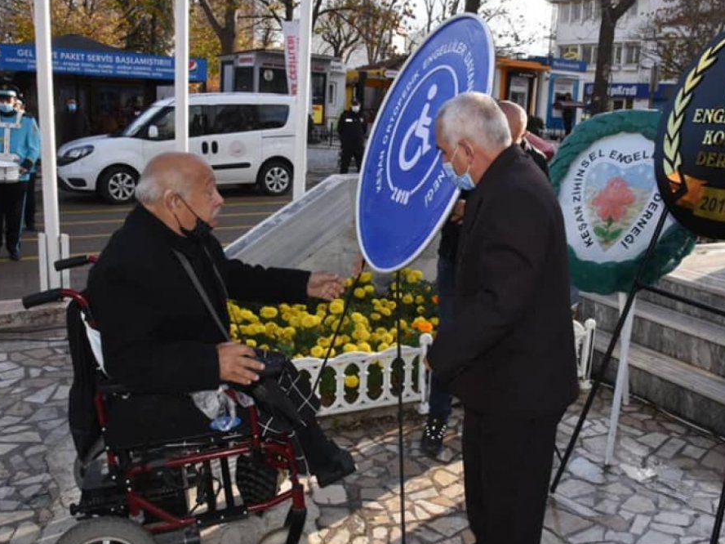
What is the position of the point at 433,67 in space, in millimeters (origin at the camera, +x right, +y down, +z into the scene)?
(309, -883, 3135)

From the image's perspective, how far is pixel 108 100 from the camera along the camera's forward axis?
2129cm

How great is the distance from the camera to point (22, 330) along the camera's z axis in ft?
20.1

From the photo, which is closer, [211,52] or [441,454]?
[441,454]

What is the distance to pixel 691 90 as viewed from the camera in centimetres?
328

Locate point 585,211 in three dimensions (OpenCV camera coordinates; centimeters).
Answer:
(132, -36, 424)

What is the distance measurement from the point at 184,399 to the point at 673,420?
3462mm

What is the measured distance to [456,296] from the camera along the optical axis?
2.78 metres

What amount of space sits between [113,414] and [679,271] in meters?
4.81

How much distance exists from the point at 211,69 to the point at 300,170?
130 ft

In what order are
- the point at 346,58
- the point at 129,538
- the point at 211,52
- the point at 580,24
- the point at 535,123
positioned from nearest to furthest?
the point at 129,538, the point at 535,123, the point at 211,52, the point at 346,58, the point at 580,24

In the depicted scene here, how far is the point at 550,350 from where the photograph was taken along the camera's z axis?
2608 mm

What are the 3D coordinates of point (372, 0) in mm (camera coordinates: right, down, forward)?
(451, -11624, 31219)

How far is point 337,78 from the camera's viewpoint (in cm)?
2955

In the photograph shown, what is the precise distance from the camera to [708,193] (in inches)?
123

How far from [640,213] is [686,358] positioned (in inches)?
66.4

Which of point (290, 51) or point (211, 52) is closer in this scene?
point (290, 51)

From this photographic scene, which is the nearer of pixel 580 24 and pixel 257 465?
pixel 257 465

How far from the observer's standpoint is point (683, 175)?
3244 millimetres

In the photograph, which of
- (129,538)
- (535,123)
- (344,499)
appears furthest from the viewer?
(535,123)

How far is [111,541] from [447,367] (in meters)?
1.48

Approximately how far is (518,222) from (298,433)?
4.26 feet

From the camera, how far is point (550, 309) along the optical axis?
259 centimetres
